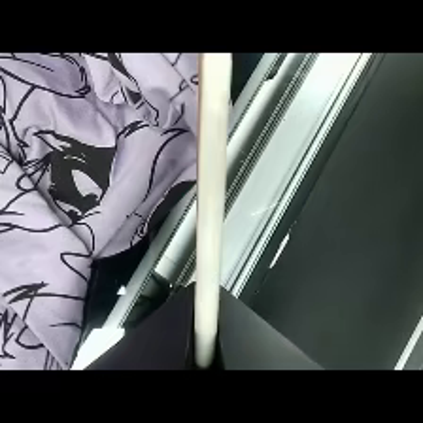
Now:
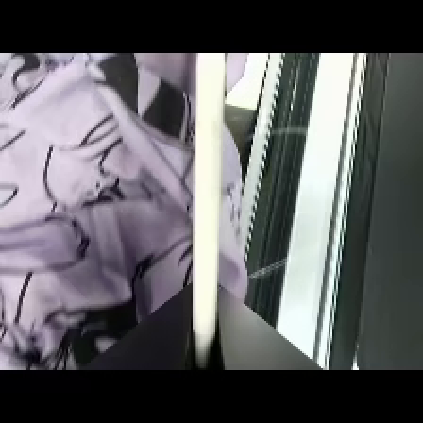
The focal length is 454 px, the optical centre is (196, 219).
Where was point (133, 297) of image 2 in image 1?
[113, 147]
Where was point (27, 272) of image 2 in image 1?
[29, 88]
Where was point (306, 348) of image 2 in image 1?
[247, 240]
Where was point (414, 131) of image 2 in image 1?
[409, 85]
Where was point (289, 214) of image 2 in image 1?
[272, 126]
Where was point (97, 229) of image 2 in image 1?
[100, 80]
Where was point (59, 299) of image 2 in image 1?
[50, 122]
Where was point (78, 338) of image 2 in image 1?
[57, 163]
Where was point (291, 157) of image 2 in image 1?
[291, 78]
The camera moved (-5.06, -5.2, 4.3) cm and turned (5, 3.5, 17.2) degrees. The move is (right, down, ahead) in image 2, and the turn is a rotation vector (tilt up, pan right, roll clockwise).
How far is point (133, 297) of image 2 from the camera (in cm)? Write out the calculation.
In image 1: (113, 147)
Lens distortion: small
Corrected for the turn = (113, 147) rotated by (-5, -3.5, -17.2) degrees = (73, 218)
Disparity in y = 218 − 297 = -79 px
Pixels from centre = 218 − 219 = -1 px
Depth = (focal length × move down − pixels from centre × move ahead) / disparity = (454 × (-5.2) − (-1) × 4.3) / (-79) = (-2360.8 − (-4.3)) / (-79) = -2356.5 / (-79) = 29.8 cm
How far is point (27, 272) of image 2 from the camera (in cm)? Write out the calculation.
In image 1: (29, 88)
Lens distortion: small
Corrected for the turn = (29, 88) rotated by (-5, -3.5, -17.2) degrees = (-26, 186)
Disparity in y = 186 − 272 = -86 px
Pixels from centre = 186 − 219 = -33 px
Depth = (focal length × move down − pixels from centre × move ahead) / disparity = (454 × (-5.2) − (-33) × 4.3) / (-86) = (-2360.8 − (-141.9)) / (-86) = -2218.9 / (-86) = 25.8 cm
